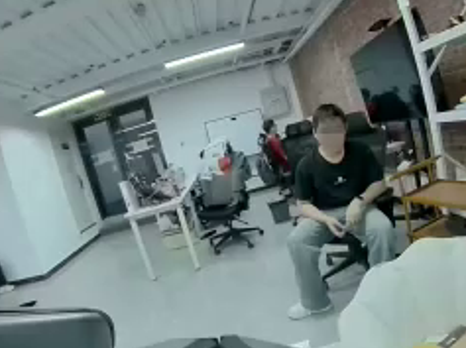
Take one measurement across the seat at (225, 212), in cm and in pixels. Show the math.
True size ≈ 55.3 cm
Opposite edges: (202, 221), (248, 205)
Size in pixels = √((248 - 202)² + (221 - 205)²) = 49 px
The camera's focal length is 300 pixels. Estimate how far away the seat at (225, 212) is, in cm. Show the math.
Depth = focal length · true size / size in pixels = 300 · 55.3 / 49 = 338.6 cm
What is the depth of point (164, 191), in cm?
296.3
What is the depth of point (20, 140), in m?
4.21
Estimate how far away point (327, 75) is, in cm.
423.3
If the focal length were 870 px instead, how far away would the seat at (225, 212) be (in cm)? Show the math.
Depth = focal length · true size / size in pixels = 870 · 55.3 / 49 = 981.9 cm
